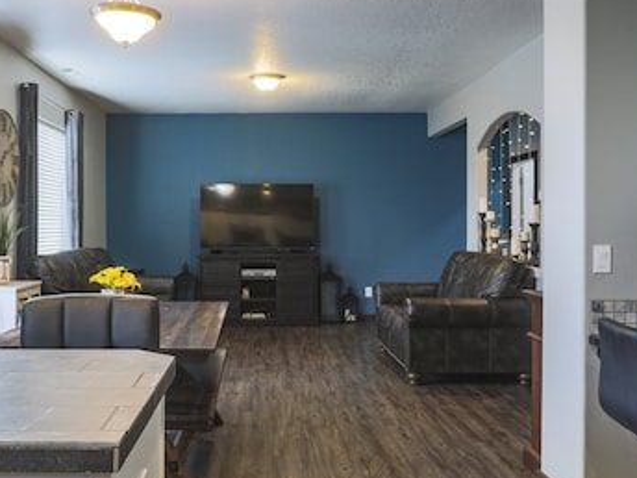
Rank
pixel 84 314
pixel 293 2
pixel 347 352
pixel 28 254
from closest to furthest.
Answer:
pixel 84 314 < pixel 293 2 < pixel 28 254 < pixel 347 352

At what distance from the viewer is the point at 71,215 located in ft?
28.9

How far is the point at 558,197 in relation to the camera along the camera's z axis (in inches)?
142

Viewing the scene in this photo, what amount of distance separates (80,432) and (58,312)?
1603mm

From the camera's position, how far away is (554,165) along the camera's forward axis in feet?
12.1

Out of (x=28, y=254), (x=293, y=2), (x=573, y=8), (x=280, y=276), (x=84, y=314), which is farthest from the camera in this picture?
(x=280, y=276)

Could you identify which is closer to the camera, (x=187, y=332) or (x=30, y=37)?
(x=187, y=332)

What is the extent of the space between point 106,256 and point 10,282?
305 centimetres

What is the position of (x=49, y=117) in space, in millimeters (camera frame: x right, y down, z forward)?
(-2765, -1244, 7929)

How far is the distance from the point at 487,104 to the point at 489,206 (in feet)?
5.80

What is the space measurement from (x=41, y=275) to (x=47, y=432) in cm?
579

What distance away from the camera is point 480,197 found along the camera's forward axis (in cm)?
904

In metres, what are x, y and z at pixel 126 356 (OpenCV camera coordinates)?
(-0.48, 0.30, 1.92)

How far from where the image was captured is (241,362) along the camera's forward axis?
23.7 feet

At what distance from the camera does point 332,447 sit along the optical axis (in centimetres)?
441

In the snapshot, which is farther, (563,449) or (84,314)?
(563,449)

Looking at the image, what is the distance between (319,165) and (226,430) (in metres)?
6.36

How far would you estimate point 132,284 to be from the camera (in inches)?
166

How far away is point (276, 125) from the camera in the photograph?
1063 centimetres

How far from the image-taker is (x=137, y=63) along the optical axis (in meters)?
7.36

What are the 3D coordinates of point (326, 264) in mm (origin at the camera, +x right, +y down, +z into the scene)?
(103, 345, 10649)

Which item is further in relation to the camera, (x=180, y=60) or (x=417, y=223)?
(x=417, y=223)

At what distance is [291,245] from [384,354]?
2.96m
